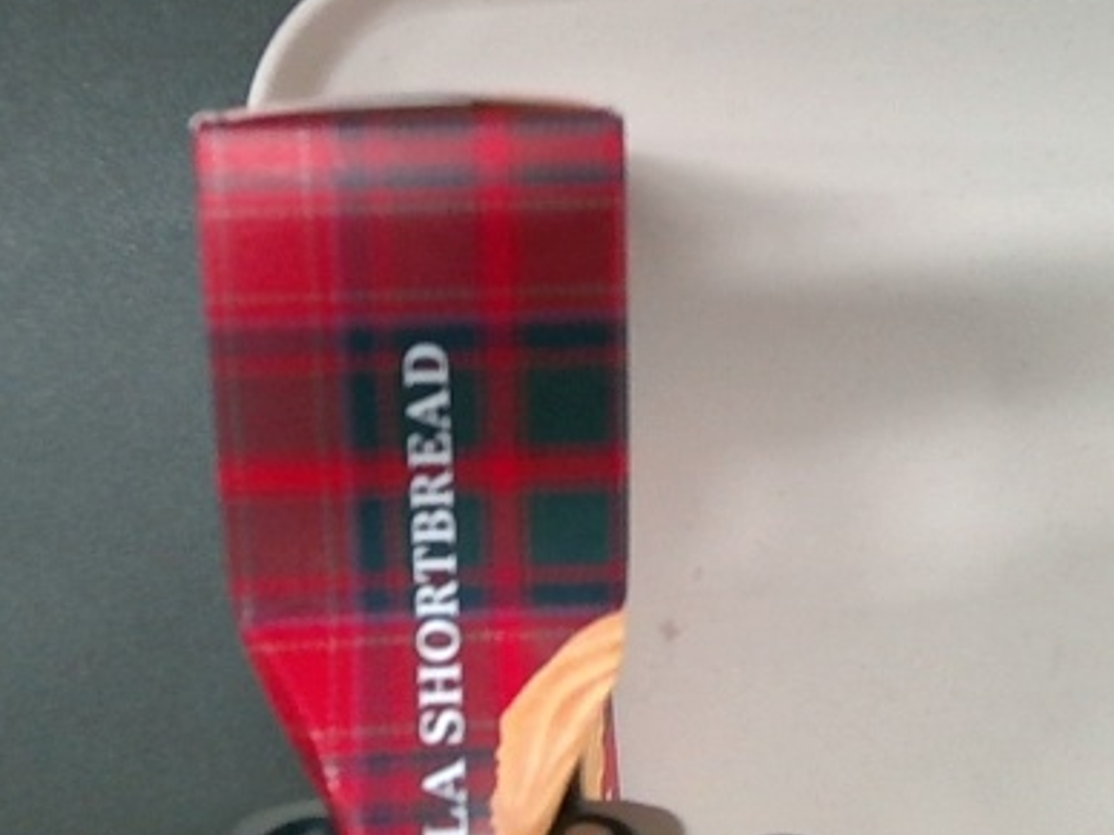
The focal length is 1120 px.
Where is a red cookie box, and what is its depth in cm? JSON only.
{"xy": [412, 428], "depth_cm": 10.7}
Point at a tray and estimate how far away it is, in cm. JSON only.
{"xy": [1000, 256], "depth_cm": 21.1}
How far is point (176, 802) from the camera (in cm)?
21.3
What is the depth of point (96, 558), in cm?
20.7
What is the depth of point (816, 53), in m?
0.20
